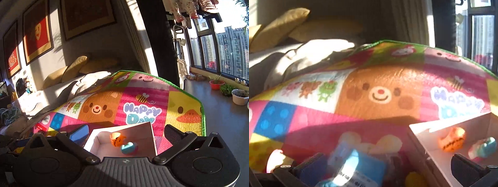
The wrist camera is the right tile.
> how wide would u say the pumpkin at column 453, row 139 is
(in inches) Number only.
2.2
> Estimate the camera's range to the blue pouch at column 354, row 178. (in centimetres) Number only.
24.7
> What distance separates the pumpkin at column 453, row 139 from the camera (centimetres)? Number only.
34.7
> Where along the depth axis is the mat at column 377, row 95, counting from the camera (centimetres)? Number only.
45.6
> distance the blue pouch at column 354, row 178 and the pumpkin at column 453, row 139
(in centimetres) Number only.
19.8
